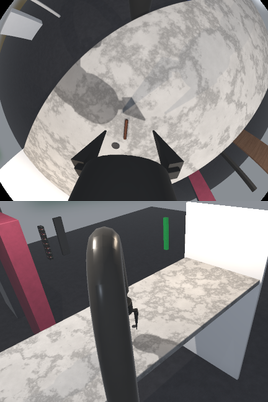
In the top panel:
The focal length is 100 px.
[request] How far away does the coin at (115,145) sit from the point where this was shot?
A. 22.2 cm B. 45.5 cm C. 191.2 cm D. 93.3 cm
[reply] A
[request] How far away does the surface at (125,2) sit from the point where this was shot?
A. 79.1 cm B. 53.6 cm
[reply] A
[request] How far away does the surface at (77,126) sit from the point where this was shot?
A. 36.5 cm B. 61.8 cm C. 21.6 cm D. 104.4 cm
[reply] C
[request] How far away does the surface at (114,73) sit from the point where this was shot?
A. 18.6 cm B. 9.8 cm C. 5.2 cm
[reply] A
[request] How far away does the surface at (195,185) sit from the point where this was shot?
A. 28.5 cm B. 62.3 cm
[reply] B
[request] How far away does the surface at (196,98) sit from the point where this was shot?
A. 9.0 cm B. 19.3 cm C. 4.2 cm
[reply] B
